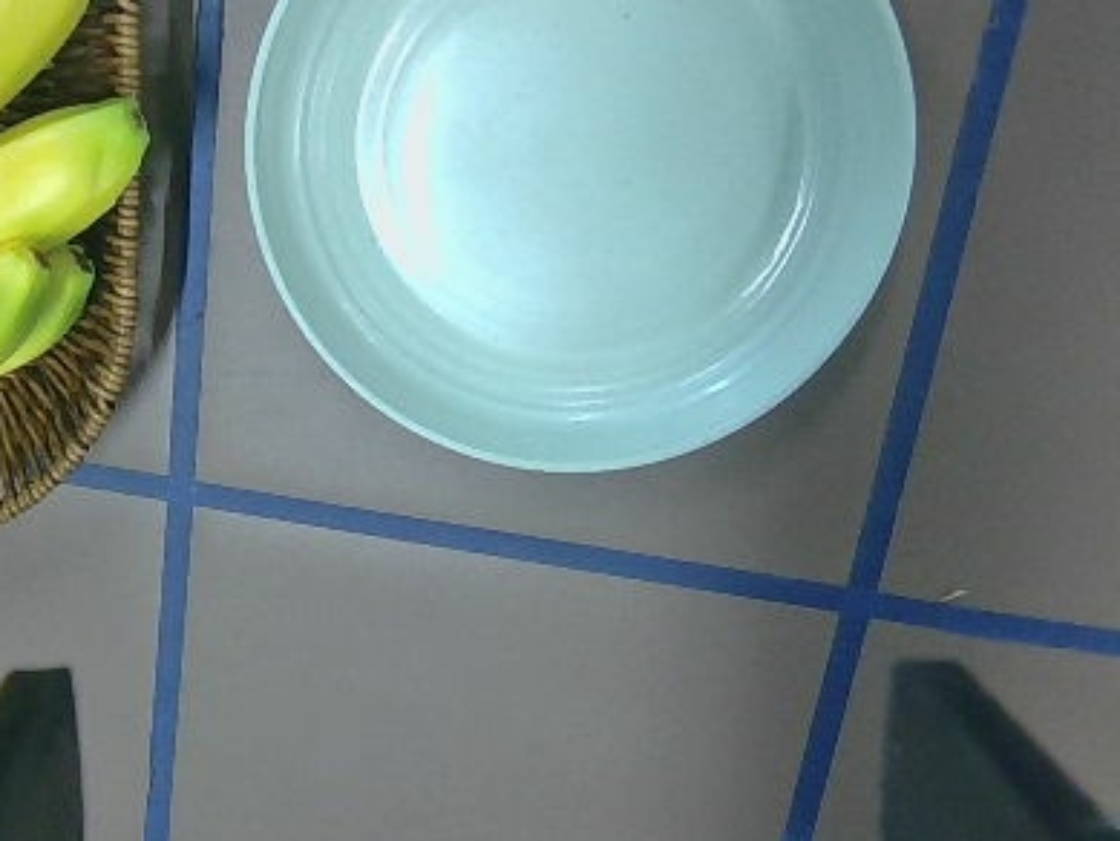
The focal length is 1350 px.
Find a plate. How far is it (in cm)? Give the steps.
Pixel: (580, 122)
Edge pixels: (246, 139), (914, 139)
Apparent span = 914 - 246 = 668 px
Actual span ≈ 19.6 cm
Distance = focal length · actual span / apparent span = 1350 · 19.6 / 668 = 39.6 cm
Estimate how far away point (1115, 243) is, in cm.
40.6
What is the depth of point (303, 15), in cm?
40.2
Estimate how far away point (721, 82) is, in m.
0.402
